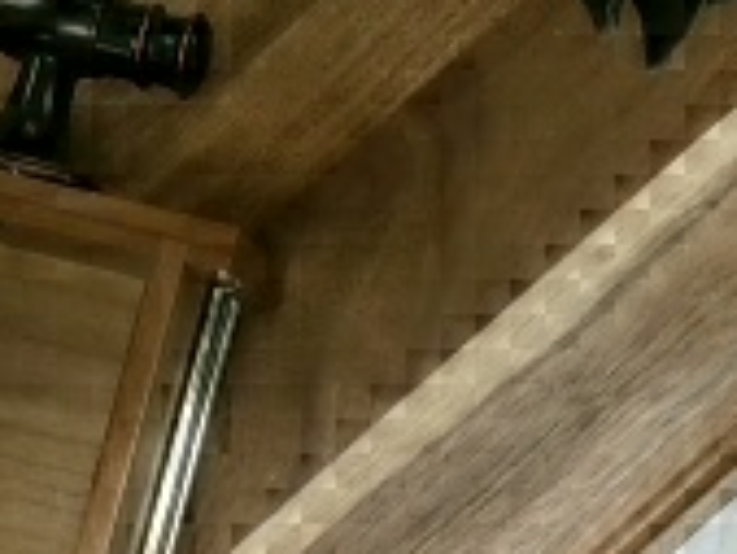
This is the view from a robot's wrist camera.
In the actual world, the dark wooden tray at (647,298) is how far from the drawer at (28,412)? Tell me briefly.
I'd say 7.7 in.

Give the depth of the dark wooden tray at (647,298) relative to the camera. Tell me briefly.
It's 16.9 in away.

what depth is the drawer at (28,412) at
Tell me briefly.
16.2 in, roughly.

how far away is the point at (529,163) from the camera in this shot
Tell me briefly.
17.2 in or so.

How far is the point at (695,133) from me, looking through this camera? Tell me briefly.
Close to 17.1 in.

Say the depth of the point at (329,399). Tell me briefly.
Estimated at 17.0 in.

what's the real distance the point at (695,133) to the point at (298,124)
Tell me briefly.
5.1 in or so.

